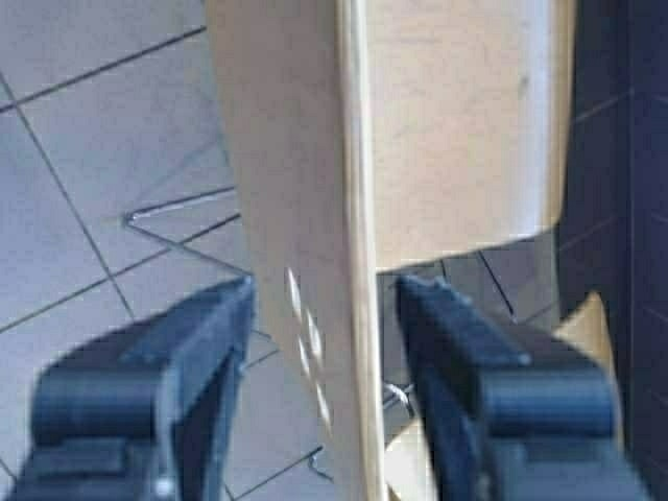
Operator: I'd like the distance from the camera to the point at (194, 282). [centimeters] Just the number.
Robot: 106.8
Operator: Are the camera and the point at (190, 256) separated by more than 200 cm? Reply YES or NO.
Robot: NO
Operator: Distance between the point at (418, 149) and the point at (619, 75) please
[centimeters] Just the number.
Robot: 81.2
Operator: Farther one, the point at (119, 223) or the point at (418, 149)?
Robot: point at (119, 223)
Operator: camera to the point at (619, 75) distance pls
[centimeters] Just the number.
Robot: 130.7
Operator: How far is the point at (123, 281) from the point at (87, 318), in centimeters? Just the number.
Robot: 7.5
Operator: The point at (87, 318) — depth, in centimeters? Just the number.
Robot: 100.6
